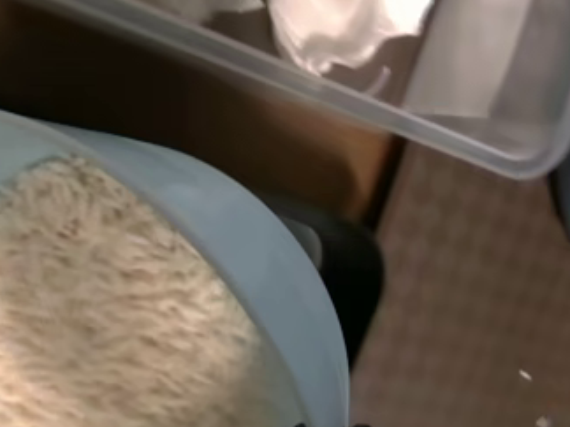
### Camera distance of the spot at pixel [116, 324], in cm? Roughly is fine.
13

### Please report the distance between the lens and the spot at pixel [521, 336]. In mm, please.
313

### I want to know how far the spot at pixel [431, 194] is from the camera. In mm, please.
275

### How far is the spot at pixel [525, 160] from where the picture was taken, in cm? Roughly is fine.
17

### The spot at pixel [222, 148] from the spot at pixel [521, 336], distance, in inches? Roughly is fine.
8

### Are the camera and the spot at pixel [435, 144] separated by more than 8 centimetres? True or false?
True.

